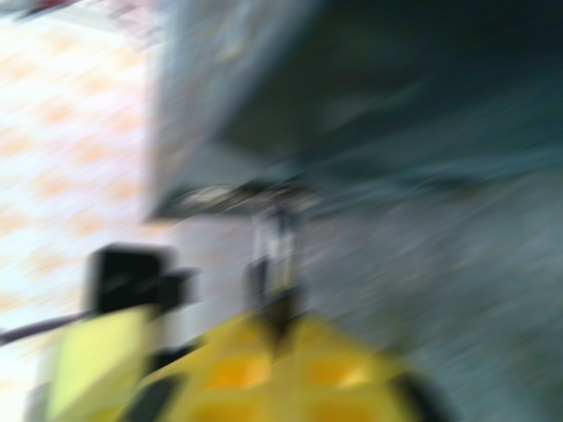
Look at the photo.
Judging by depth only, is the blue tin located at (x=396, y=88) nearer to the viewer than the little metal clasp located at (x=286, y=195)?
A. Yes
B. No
A. Yes
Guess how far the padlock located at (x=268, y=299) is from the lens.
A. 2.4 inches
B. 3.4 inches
B. 3.4 inches
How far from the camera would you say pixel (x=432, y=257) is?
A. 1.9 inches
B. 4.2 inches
B. 4.2 inches
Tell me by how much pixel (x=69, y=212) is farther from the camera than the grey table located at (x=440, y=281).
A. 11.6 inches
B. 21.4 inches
B. 21.4 inches
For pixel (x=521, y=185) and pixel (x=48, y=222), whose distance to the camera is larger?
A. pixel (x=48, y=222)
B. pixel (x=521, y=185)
A. pixel (x=48, y=222)
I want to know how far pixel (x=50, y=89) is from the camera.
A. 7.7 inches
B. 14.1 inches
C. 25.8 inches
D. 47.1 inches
C. 25.8 inches
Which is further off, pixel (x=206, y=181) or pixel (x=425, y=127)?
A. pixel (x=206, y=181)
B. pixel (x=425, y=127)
A. pixel (x=206, y=181)
